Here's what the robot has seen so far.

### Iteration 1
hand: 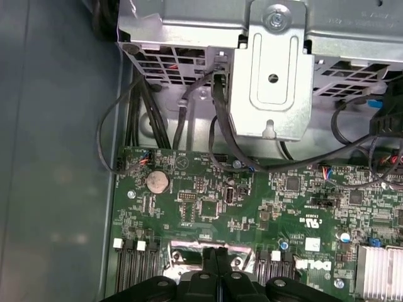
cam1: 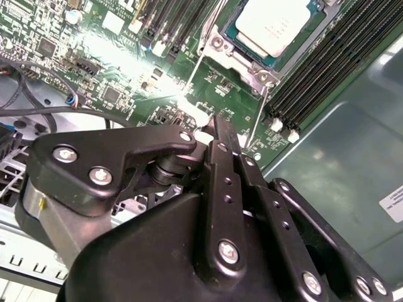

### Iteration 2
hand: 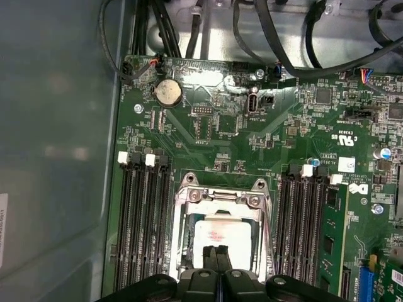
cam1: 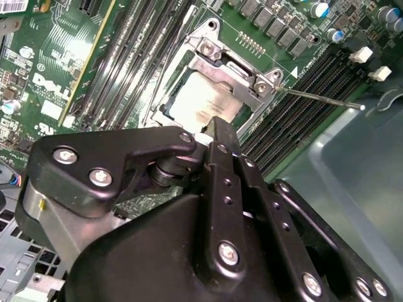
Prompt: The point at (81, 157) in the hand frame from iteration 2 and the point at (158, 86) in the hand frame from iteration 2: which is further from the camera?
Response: point at (158, 86) in the hand frame from iteration 2

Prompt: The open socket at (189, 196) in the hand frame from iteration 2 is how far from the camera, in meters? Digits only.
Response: 0.196

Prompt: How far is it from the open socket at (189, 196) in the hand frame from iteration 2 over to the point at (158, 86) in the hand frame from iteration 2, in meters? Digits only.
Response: 0.091

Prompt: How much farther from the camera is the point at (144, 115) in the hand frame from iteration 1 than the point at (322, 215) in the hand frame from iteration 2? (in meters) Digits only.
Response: 0.057

